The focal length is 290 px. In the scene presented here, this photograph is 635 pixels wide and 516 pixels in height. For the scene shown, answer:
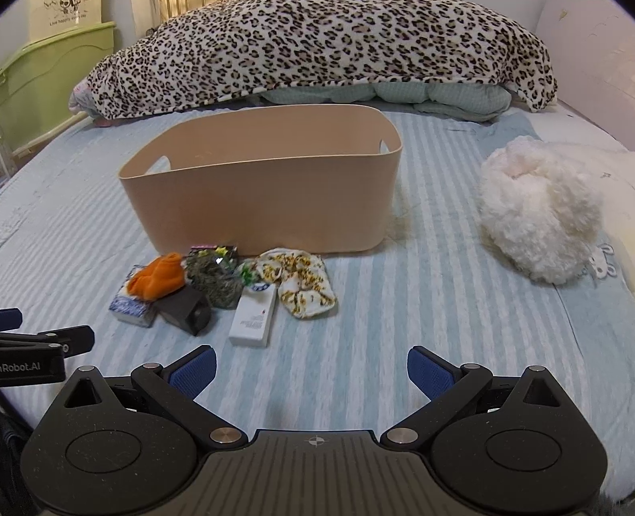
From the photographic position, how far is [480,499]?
0.03m

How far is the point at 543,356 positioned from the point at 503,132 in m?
0.58

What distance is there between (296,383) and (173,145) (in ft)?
1.14

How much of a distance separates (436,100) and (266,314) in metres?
0.73

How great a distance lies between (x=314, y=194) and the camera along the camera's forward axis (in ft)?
0.83

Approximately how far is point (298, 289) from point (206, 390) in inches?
4.58

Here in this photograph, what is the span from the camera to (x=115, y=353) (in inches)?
8.90

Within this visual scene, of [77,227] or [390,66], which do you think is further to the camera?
[390,66]

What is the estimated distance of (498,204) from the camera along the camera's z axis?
0.867ft

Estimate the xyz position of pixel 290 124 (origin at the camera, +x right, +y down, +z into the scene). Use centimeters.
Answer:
(-3.7, -18.8, 39.0)

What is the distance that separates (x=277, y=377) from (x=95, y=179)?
0.56 m

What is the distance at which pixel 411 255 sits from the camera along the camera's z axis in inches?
12.11

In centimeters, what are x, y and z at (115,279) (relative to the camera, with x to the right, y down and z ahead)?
(-23.6, 2.1, 29.1)

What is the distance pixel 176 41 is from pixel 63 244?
0.68 meters

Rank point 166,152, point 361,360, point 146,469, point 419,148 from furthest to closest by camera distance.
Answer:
point 419,148
point 166,152
point 361,360
point 146,469

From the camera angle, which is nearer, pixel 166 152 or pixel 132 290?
pixel 132 290

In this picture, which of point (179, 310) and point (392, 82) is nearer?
point (179, 310)

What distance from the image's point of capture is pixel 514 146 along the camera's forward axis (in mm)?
297

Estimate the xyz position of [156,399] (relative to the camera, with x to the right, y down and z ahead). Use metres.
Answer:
(-0.043, 0.037, 0.065)

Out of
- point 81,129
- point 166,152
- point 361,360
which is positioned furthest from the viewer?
point 81,129

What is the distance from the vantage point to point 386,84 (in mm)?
649

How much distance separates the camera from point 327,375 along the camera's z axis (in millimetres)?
219

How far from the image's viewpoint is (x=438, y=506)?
0.112 feet
